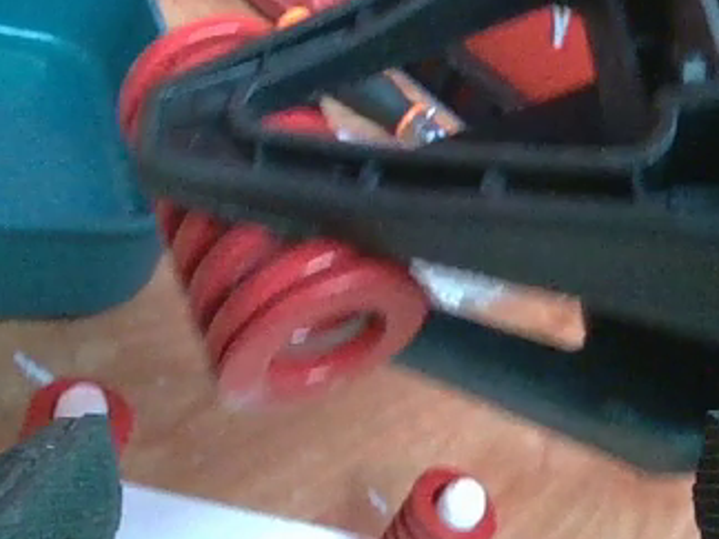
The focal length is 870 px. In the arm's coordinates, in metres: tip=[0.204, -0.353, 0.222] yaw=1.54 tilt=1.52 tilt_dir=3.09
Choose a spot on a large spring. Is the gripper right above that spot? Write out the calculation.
Large spring: pixel (280, 285)
Going straight down, the gripper lands: below the image
Offset right in the image ≈ -0.018 m
Offset up in the image ≈ 0.015 m
Image right, in the arm's axes = (cos(yaw), sin(yaw)) = (cos(1.54), sin(1.54)) = (0.031, 1.000)
Image up, in the arm's axes = (-sin(yaw), cos(yaw)) = (-1.000, 0.031)
Move = offset right · image right + offset up · image up = -0.018 · (0.031, 1.000) + 0.015 · (-1.000, 0.031) = (-0.016, -0.018) m
Goal = tip + move = (0.204, -0.353) + (-0.016, -0.018) = (0.188, -0.371) m
Distance to move = √((-0.016)² + (-0.018)²) = 0.024 m
Lined up (within 0.02 m)? 0.024 ≥ 0.02, so no
